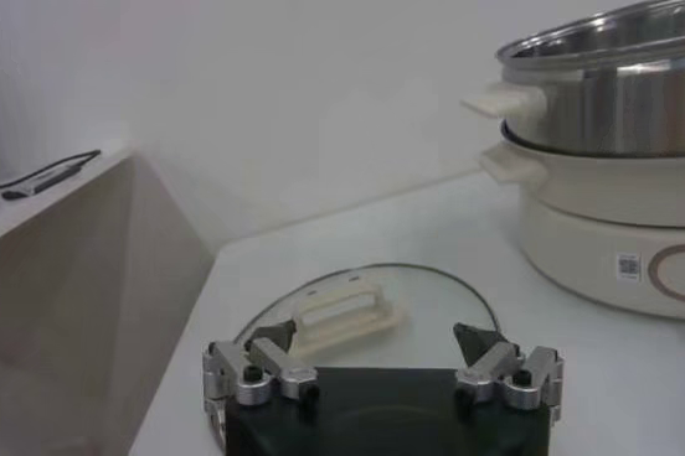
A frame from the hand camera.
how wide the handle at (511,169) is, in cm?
Around 3.4cm

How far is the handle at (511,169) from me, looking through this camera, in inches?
Around 14.3in

